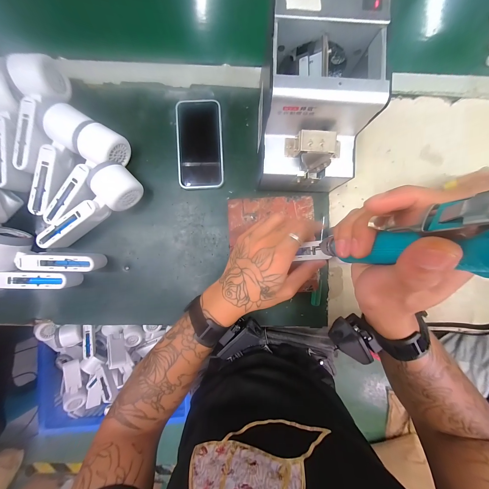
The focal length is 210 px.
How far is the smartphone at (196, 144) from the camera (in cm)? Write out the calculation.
Edge pixels: (197, 100), (201, 188)
Real span across the view ~ 14.7 cm
Span in the image = sqrt((201 - 197)**2 + (188 - 100)**2) = 88 px
Distance = focal length * real span / span in the image = 210 * 14.7 / 88 = 35.1 cm
